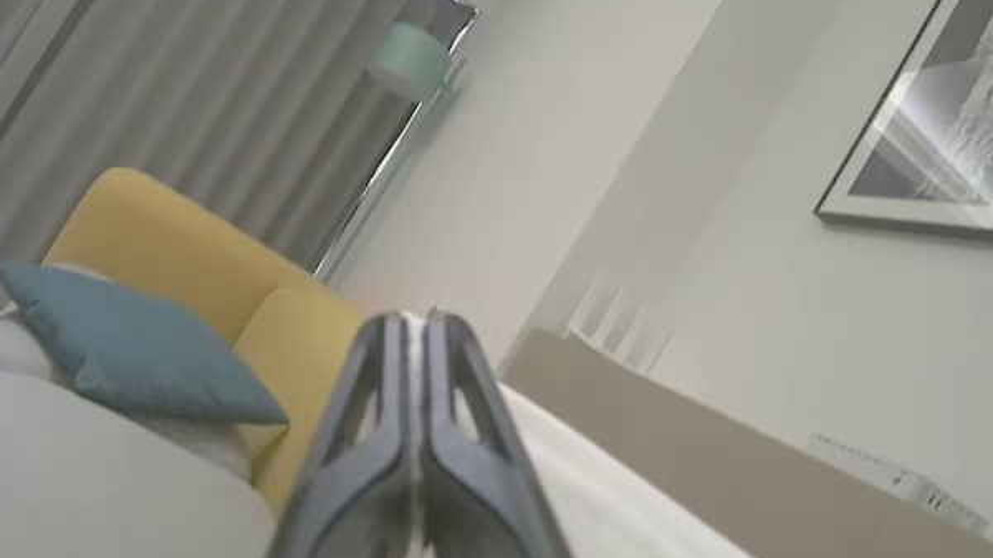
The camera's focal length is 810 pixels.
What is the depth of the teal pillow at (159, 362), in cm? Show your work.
True size ≈ 52.8 cm
Opposite edges: (17, 311), (280, 406)
Size in pixels = √((280 - 17)² + (406 - 311)²) = 280 px
Depth = focal length · true size / size in pixels = 810 · 52.8 / 280 = 152.7 cm
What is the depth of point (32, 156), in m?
3.227
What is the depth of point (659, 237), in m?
1.873
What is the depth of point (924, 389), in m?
1.226
